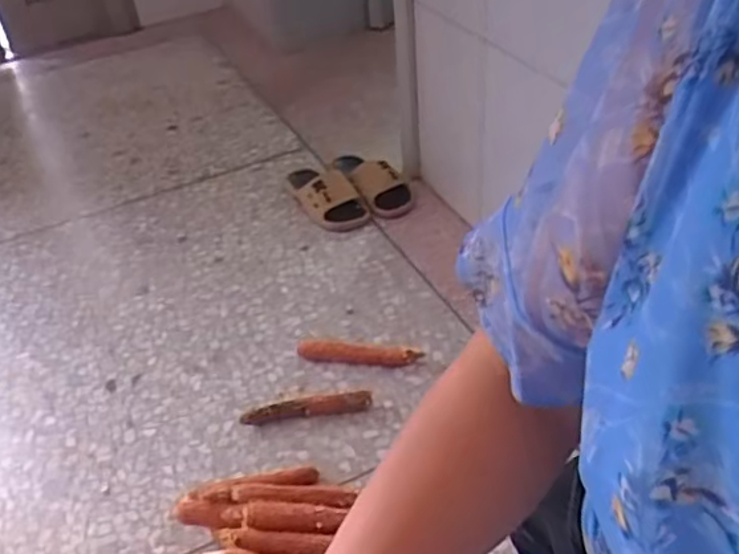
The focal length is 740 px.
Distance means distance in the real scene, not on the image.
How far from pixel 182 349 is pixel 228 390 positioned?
0.481ft

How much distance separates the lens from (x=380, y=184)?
1668mm

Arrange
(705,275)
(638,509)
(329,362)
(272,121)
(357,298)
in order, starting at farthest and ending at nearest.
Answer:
(272,121) > (357,298) > (329,362) > (638,509) > (705,275)

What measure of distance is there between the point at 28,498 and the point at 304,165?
991 millimetres

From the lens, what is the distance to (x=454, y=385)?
36.7cm

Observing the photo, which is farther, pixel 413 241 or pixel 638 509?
pixel 413 241

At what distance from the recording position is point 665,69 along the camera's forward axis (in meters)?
0.23

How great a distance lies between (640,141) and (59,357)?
1.32 metres

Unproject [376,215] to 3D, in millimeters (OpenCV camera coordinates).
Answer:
(14, -134, 1611)

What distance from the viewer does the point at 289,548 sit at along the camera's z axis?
0.90 metres

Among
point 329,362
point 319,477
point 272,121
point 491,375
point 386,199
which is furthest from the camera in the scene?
point 272,121

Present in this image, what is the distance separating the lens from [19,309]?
150.0 centimetres

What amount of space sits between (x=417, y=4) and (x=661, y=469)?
1.30 meters

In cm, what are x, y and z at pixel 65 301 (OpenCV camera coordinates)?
(-61.7, 5.0, 149.8)

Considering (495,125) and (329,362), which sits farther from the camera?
(495,125)

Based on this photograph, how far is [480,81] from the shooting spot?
136.7 centimetres

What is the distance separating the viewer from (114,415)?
123.1 cm

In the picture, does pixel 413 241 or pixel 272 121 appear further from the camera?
pixel 272 121

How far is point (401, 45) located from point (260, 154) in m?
0.56

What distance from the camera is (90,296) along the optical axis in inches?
59.06

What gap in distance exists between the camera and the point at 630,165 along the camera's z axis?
238 millimetres

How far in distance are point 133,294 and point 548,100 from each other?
0.92m

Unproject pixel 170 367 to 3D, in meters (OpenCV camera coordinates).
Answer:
(-0.352, 0.161, 1.305)
